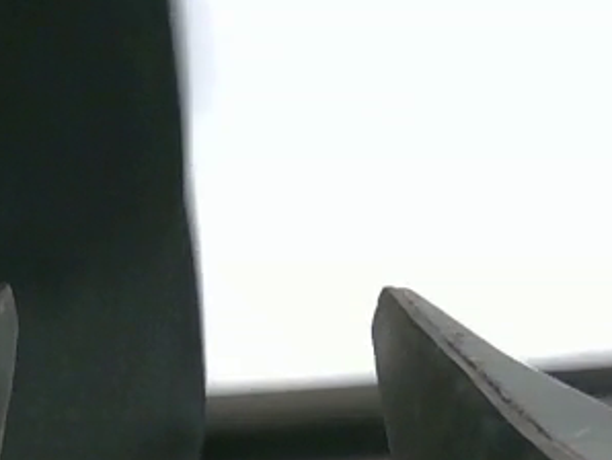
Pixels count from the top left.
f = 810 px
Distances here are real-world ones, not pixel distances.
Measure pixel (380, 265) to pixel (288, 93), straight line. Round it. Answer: roughly 2 in
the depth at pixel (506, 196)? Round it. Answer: roughly 9 in
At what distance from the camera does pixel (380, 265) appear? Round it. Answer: roughly 9 in
